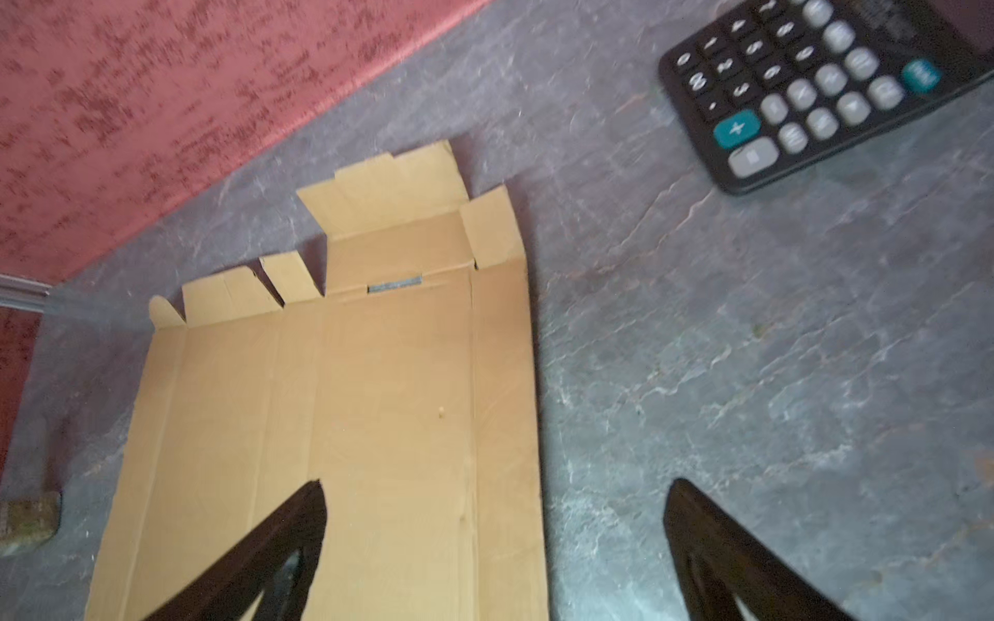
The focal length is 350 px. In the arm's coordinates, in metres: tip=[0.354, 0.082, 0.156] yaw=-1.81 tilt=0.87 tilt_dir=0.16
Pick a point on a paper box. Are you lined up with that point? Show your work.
Paper box: pixel (349, 403)
Spot straight below the gripper: (581, 456)
Gap right in the picture ~ -0.190 m
Gap up in the picture ~ 0.034 m
Picture right, in the arm's axes = (cos(yaw), sin(yaw)) = (cos(-1.81), sin(-1.81)) = (-0.237, -0.972)
Picture up, in the arm's axes = (-sin(yaw), cos(yaw)) = (0.972, -0.237)
Move = gap right * picture right + gap up * picture up = -0.190 * (-0.237, -0.972) + 0.034 * (0.972, -0.237) = (0.078, 0.177) m
Target = tip + move = (0.354, 0.082) + (0.078, 0.177) = (0.432, 0.259) m
Length of the move = sqrt(0.078**2 + 0.177**2) = 0.193 m
Lined up (within 0.02 m)? 0.193 >= 0.02, so no
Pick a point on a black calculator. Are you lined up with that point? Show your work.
Black calculator: pixel (806, 80)
Spot straight below the gripper: (581, 456)
Gap right in the picture ~ 0.150 m
Gap up in the picture ~ 0.198 m
Picture right, in the arm's axes = (cos(yaw), sin(yaw)) = (cos(-1.81), sin(-1.81)) = (-0.237, -0.972)
Picture up, in the arm's axes = (-sin(yaw), cos(yaw)) = (0.972, -0.237)
Move = gap right * picture right + gap up * picture up = 0.150 * (-0.237, -0.972) + 0.198 * (0.972, -0.237) = (0.157, -0.193) m
Target = tip + move = (0.354, 0.082) + (0.157, -0.193) = (0.511, -0.111) m
Length of the move = sqrt(0.157**2 + (-0.193)**2) = 0.249 m
Lined up (within 0.02 m)? 0.249 >= 0.02, so no
